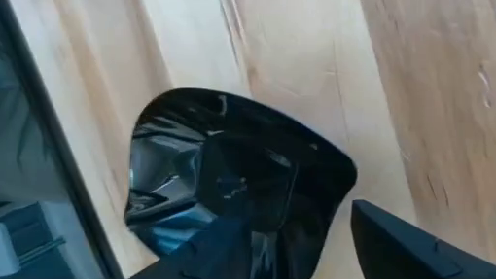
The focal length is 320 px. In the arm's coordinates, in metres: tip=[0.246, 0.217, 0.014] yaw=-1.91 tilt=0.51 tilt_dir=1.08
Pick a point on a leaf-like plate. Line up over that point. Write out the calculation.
Leaf-like plate: at (236, 192)
Going straight down, the gripper lands at: (309, 208)
Offset right in the picture ≈ -0.026 m
Offset up in the picture ≈ 0.004 m
Picture right, in the arm's axes = (cos(yaw), sin(yaw)) = (cos(-1.91), sin(-1.91)) = (-0.333, -0.943)
Picture up, in the arm's axes = (-sin(yaw), cos(yaw)) = (0.943, -0.333)
Move = offset right * picture right + offset up * picture up = -0.026 * (-0.333, -0.943) + 0.004 * (0.943, -0.333) = (0.012, 0.023) m
Target = tip + move = (0.246, 0.217) + (0.012, 0.023) = (0.258, 0.240) m
Length of the move = sqrt(0.012^2 + 0.023^2) = 0.026 m
Lined up to begin with (within 0.02 m)? 0.026 >= 0.02, so no
